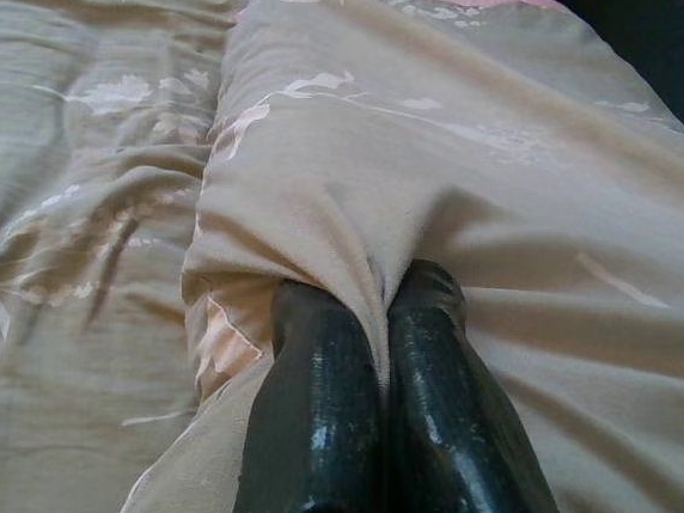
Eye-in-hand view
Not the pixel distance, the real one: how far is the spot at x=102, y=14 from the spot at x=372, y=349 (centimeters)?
Somewhere around 60 cm.
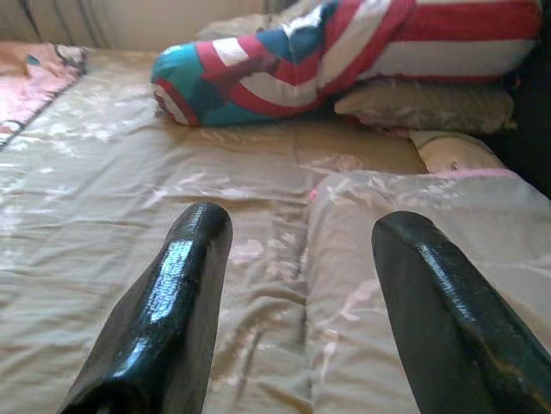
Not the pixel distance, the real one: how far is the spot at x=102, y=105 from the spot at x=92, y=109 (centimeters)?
Somewhere around 3 cm.
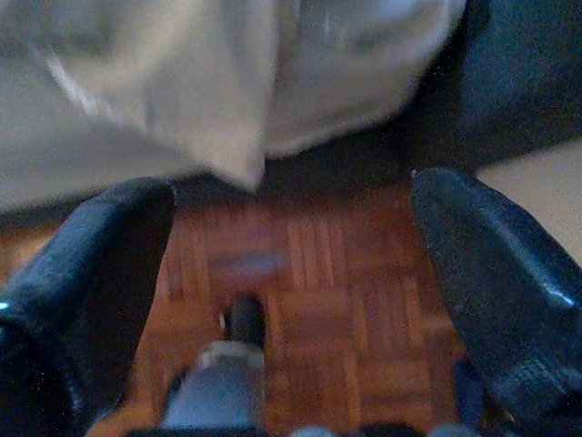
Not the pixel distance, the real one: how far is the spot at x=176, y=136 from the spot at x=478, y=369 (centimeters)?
Somewhere around 22 cm.
